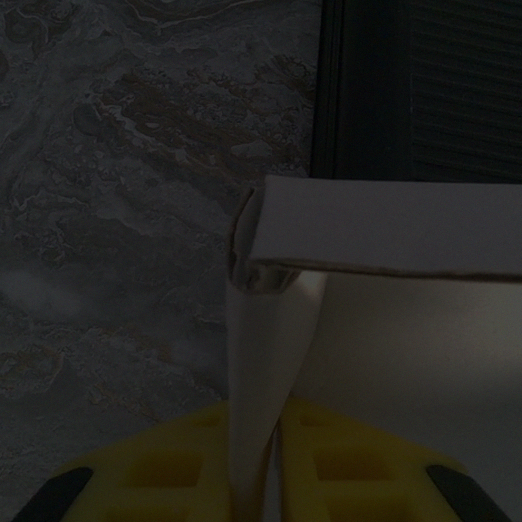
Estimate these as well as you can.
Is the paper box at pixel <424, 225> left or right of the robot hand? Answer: Right
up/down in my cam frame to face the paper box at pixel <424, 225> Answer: Up
